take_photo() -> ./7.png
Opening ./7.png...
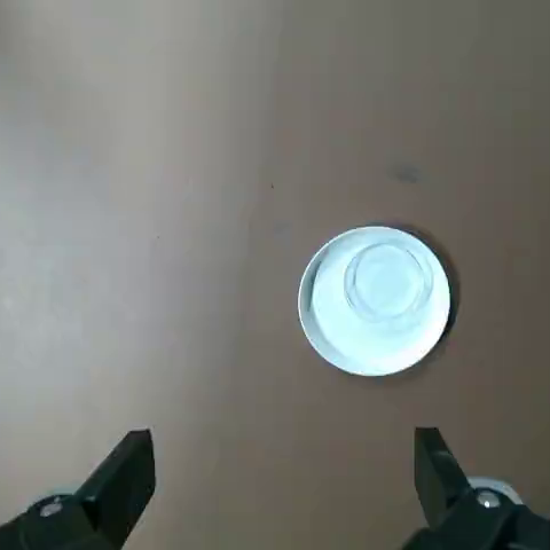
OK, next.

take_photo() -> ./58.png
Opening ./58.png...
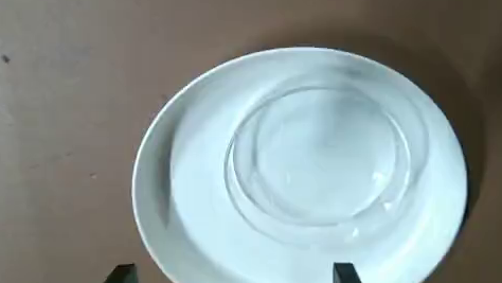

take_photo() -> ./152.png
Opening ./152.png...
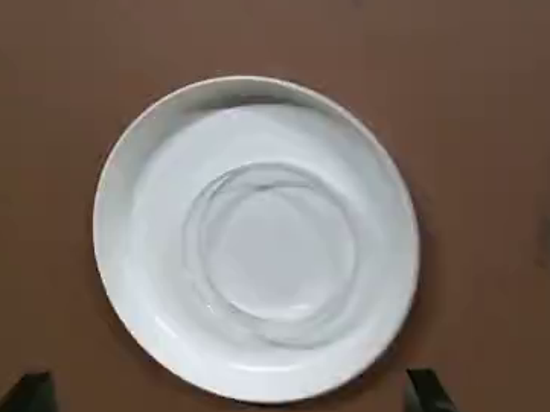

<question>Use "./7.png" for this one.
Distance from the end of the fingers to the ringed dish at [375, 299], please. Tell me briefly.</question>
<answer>41.0cm, roughly.</answer>
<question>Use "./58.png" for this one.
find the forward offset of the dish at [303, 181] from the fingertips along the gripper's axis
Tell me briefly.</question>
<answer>About 8.8cm.</answer>
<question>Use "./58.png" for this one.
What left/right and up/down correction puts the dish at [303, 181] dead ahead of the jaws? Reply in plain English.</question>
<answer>3.3cm right and 1.4cm up to line up with the dish at [303, 181].</answer>
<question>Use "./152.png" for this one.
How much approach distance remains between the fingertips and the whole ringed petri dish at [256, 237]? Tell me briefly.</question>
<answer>18.3cm more.</answer>
